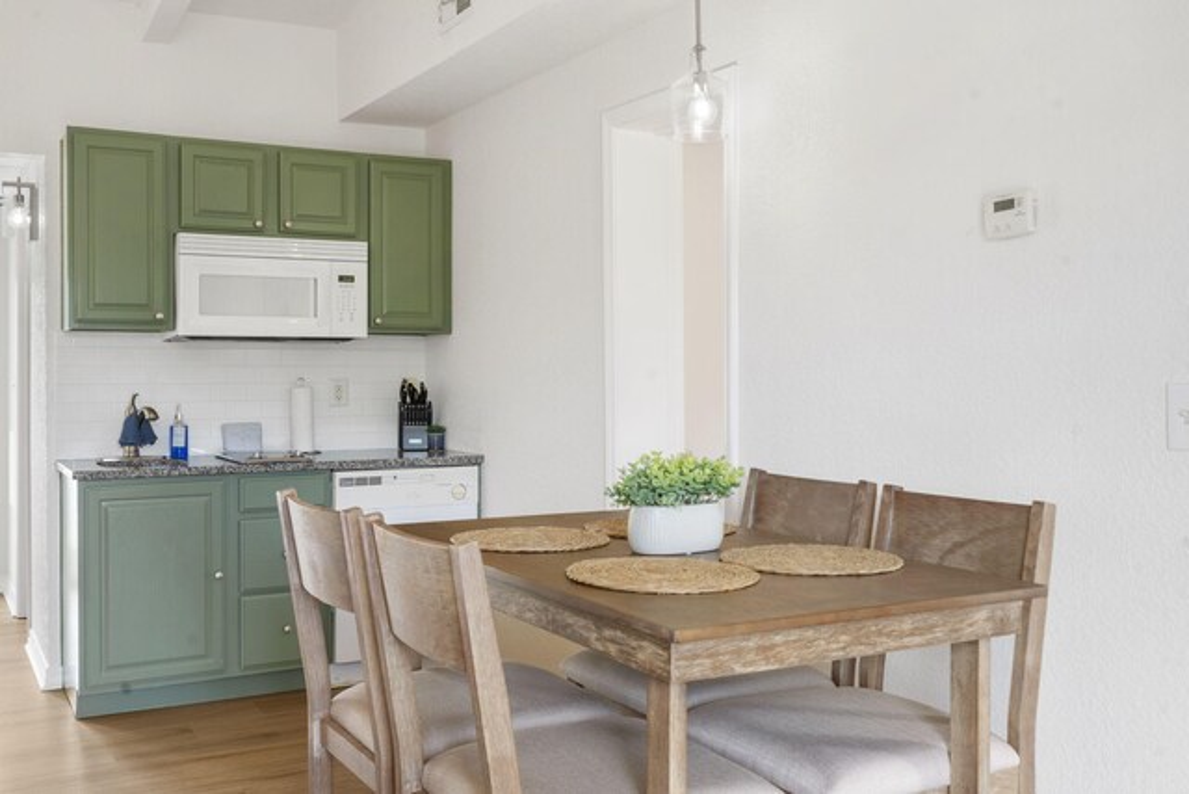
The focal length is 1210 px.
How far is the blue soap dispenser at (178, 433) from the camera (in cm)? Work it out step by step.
Endpoints: (178, 405), (178, 461)
Real size ~ 22.4 cm
Apparent size = 461 - 405 = 56 px
Distance = focal length * real size / apparent size = 1210 * 22.4 / 56 = 484.0 cm
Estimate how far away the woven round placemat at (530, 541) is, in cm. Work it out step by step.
Endpoints: (450, 539), (611, 539)
Real size ~ 33.8 cm
Apparent size = 611 - 450 = 161 px
Distance = focal length * real size / apparent size = 1210 * 33.8 / 161 = 254.0 cm
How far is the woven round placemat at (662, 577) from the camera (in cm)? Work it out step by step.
Endpoints: (565, 574), (760, 574)
Real size ~ 33.4 cm
Apparent size = 760 - 565 = 195 px
Distance = focal length * real size / apparent size = 1210 * 33.4 / 195 = 207.3 cm
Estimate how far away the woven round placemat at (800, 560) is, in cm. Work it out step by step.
Endpoints: (719, 557), (904, 562)
Real size ~ 34.6 cm
Apparent size = sqrt((904 - 719)**2 + (562 - 557)**2) = 185 px
Distance = focal length * real size / apparent size = 1210 * 34.6 / 185 = 226.3 cm
